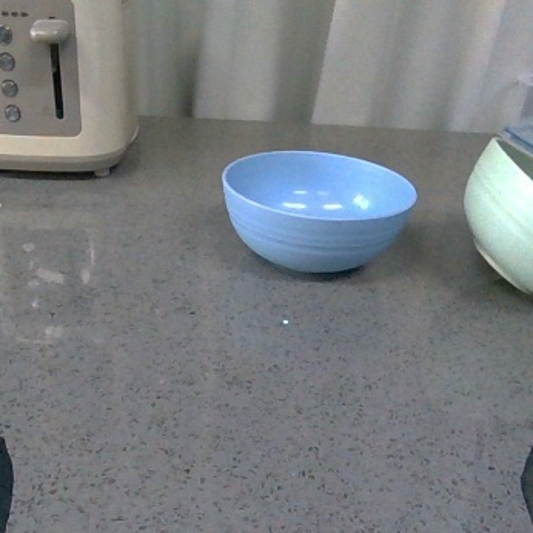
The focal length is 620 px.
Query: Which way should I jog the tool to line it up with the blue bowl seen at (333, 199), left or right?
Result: The answer is right.
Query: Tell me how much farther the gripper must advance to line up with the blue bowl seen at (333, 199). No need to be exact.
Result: That'd be 39 centimeters.
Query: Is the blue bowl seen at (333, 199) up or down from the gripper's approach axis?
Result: It's down.
